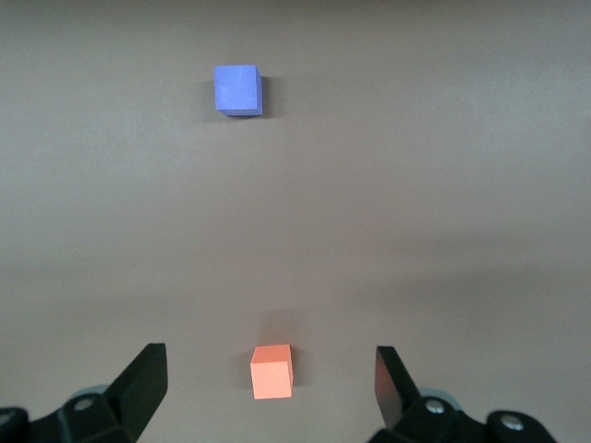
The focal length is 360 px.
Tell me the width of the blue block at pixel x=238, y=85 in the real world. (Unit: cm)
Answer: 6.6 cm
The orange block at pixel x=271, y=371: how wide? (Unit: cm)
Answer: 6.5 cm
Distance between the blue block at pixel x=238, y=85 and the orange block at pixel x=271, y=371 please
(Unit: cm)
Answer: 44.1 cm
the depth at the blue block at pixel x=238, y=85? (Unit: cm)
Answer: 50.4 cm
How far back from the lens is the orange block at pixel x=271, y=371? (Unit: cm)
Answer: 57.3 cm
